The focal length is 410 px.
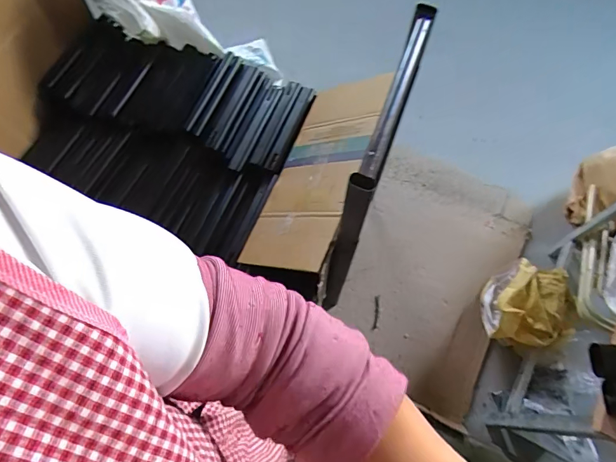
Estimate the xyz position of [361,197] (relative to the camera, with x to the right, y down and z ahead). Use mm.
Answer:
(87, -54, 657)

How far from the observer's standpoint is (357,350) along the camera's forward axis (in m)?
0.285

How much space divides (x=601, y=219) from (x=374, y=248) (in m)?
0.703

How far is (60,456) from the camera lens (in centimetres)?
15.4

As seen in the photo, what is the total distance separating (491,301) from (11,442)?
1.335 metres

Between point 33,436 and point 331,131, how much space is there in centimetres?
104.6

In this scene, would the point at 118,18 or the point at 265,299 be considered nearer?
the point at 265,299

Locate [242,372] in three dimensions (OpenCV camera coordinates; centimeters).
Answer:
(-4.2, 9.2, 26.4)

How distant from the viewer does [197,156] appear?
1.254m

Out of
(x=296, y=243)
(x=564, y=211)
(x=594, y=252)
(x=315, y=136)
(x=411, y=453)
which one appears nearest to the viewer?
(x=411, y=453)

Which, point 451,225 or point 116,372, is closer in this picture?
point 116,372

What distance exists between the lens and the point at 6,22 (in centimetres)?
112.7

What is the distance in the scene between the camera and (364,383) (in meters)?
0.272

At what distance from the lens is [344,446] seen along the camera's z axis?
0.263 metres

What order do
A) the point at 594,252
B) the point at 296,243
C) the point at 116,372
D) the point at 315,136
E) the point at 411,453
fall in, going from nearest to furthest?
the point at 116,372 → the point at 411,453 → the point at 296,243 → the point at 315,136 → the point at 594,252

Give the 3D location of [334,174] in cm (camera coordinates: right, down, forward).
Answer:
(6.5, -13.8, 98.9)

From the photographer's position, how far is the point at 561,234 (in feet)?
4.724

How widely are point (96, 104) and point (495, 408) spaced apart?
1553 millimetres

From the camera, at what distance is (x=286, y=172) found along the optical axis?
1139 mm

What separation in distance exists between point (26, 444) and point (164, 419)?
0.164 ft

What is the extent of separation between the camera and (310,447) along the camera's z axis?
0.274 meters

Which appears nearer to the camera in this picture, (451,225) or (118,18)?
(118,18)

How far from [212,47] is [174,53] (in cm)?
13.6
